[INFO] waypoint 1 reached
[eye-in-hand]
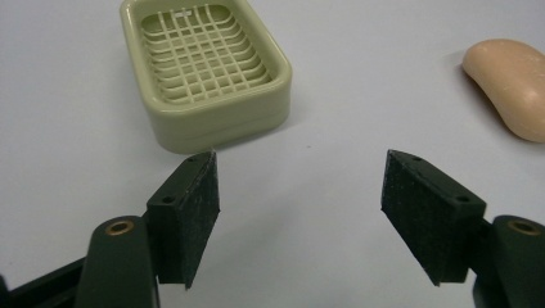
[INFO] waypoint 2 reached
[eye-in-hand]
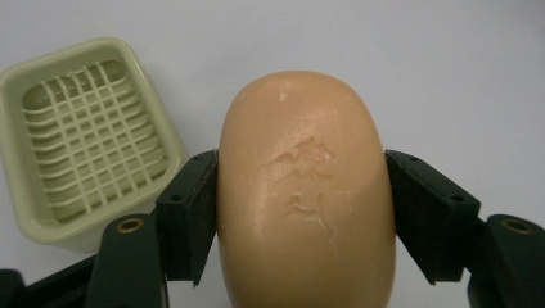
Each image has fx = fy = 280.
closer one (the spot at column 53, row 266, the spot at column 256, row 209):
the spot at column 256, row 209
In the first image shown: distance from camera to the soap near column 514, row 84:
181 mm
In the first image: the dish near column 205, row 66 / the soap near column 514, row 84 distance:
204 mm
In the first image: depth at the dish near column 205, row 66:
185 mm
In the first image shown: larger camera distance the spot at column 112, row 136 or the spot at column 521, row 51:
the spot at column 521, row 51
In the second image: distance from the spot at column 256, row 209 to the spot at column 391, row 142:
153 mm
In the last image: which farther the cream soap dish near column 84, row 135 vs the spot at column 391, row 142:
the spot at column 391, row 142
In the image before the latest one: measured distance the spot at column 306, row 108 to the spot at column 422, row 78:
99 mm
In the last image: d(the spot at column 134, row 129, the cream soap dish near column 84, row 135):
30 mm
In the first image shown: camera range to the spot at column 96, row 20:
227 mm
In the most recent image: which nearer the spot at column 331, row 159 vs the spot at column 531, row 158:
the spot at column 331, row 159
